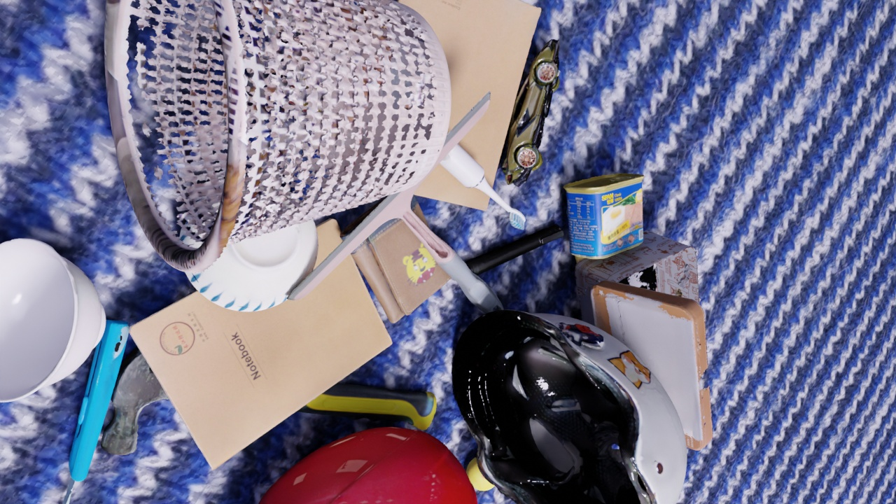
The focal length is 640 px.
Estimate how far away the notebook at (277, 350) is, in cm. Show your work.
Edge pixels: (169, 399), (363, 279)
Physical size across the line of sight ≈ 21.1 cm
Size in the image = √((363 - 169)² + (399 - 279)²) = 228 px
Depth = focal length × physical size / size in the image = 640 × 21.1 / 228 = 59.2 cm
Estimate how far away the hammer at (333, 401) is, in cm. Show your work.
Edge pixels: (103, 430), (437, 403)
Physical size across the line of sight ≈ 33.1 cm
Size in the image = √((437 - 103)² + (430 - 403)²) = 335 px
Depth = focal length × physical size / size in the image = 640 × 33.1 / 335 = 63.2 cm
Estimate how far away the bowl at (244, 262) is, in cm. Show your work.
Edge pixels: (186, 276), (317, 238)
Physical size across the line of sight ≈ 11.6 cm
Size in the image = √((317 - 186)² + (276 - 238)²) = 136 px
Depth = focal length × physical size / size in the image = 640 × 11.6 / 136 = 54.6 cm
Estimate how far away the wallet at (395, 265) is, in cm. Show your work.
Edge pixels: (369, 236), (422, 303)
Physical size across the line of sight ≈ 8.6 cm
Size in the image = √((422 - 369)² + (303 - 236)²) = 85 px
Depth = focal length × physical size / size in the image = 640 × 8.6 / 85 = 64.8 cm
